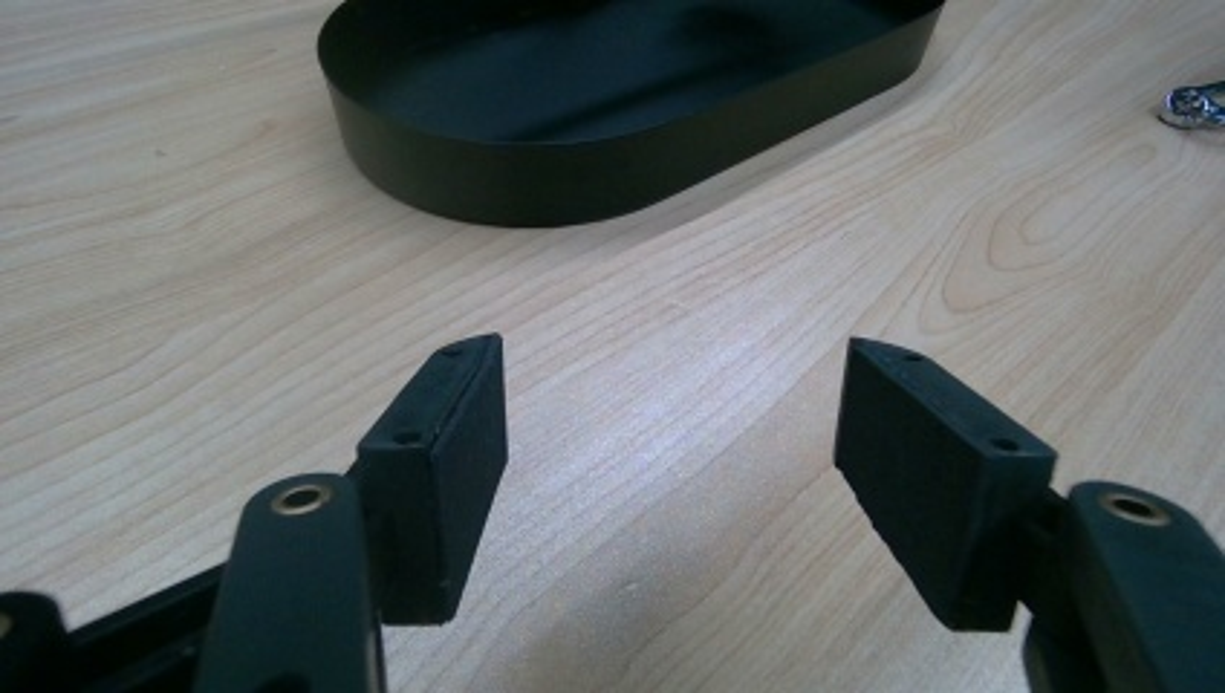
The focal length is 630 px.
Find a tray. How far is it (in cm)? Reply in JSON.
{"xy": [550, 174], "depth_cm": 19.2}
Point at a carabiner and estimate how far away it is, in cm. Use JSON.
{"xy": [1194, 102], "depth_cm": 26.0}
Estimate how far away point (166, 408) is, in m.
0.15
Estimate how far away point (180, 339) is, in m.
0.17
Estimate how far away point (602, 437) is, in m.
0.15
